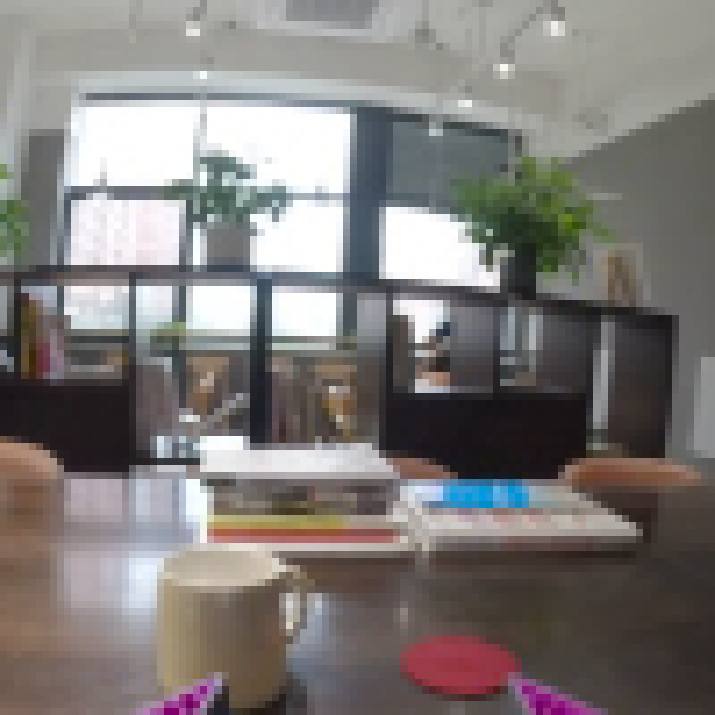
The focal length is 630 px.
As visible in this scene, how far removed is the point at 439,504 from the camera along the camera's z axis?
2.615 ft

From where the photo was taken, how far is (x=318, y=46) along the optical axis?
5796mm

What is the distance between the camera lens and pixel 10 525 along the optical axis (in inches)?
26.28

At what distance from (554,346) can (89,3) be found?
5.31 metres

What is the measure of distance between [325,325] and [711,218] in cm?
369.0

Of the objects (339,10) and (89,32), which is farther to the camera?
(89,32)

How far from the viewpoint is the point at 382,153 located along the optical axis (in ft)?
21.01

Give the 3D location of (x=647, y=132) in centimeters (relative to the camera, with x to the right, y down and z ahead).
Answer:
(260.4, -213.8, 501.8)

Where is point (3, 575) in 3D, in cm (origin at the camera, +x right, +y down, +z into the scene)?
(-34.7, 20.1, 51.1)

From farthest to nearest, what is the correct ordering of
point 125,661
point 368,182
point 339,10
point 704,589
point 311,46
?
point 368,182
point 311,46
point 339,10
point 704,589
point 125,661

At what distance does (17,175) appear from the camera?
5493 millimetres

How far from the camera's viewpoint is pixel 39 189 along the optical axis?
5.65m

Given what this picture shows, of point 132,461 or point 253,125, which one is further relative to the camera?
point 253,125

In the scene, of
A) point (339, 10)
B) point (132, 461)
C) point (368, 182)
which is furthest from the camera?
point (368, 182)

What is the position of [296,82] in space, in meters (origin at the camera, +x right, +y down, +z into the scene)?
(-0.601, -2.794, 5.854)

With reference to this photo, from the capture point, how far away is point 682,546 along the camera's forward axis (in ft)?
2.36

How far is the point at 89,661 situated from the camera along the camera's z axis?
0.38 meters

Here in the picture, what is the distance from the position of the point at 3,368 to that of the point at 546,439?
174.2cm

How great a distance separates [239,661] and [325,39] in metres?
6.47

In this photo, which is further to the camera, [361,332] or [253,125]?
[253,125]

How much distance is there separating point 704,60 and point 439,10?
7.780 ft

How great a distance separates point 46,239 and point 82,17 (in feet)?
7.61

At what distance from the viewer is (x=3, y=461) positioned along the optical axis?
97.7cm
